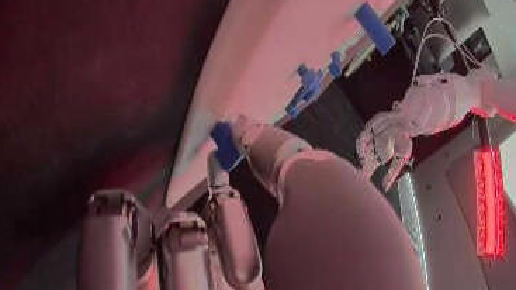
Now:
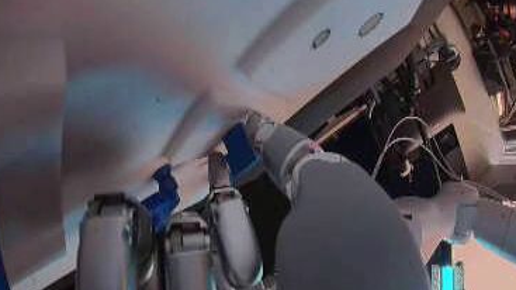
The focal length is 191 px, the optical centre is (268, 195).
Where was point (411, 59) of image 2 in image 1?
out of view
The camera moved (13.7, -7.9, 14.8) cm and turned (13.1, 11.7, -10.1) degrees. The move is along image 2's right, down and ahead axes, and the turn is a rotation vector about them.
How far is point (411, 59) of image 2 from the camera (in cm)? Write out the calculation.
Match in image 1: out of view, so can't triangulate
Estimated depth ≈ 42.5 cm
